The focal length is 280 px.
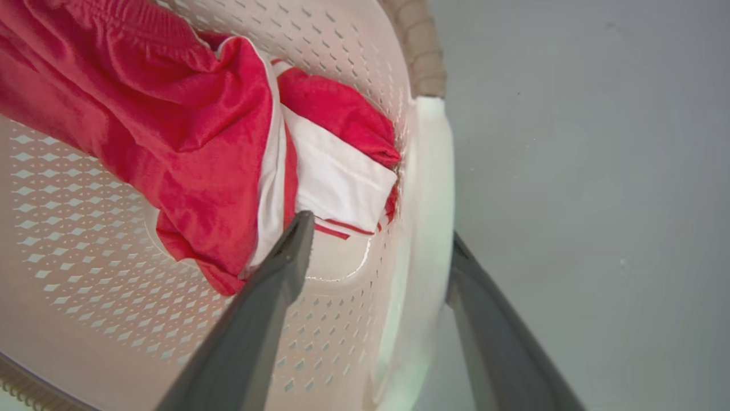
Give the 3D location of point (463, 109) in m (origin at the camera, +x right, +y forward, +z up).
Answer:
(0.086, 0.239, 0.080)

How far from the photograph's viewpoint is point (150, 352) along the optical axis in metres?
0.19

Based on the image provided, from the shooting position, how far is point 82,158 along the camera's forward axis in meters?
0.23

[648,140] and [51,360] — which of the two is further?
[648,140]

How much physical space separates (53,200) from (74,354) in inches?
5.10

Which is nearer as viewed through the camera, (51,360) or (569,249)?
(51,360)

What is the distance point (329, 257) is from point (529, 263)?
174 mm

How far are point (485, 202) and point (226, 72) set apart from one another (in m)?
0.23

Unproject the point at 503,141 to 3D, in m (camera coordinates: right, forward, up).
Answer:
(0.119, 0.236, 0.052)

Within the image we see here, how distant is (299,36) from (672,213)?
316 millimetres

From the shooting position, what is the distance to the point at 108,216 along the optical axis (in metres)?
0.24

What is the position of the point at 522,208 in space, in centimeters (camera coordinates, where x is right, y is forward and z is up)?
(13.7, 24.1, -0.4)

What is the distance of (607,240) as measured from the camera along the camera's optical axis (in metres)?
0.23

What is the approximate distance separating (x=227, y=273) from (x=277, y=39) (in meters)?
0.19

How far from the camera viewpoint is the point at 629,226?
226 millimetres

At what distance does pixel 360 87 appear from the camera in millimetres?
197

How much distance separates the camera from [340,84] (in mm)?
203

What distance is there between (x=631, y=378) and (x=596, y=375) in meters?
0.03

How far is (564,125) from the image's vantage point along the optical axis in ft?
0.74

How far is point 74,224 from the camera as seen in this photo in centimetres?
22.6

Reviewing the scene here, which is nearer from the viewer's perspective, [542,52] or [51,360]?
[51,360]
